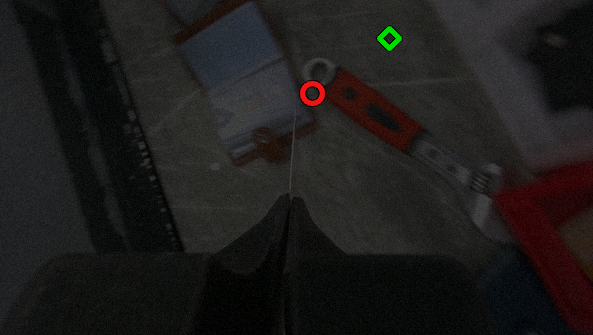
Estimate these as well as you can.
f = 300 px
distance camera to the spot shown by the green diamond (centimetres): 30
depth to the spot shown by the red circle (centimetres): 32
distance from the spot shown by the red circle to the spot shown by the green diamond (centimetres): 9
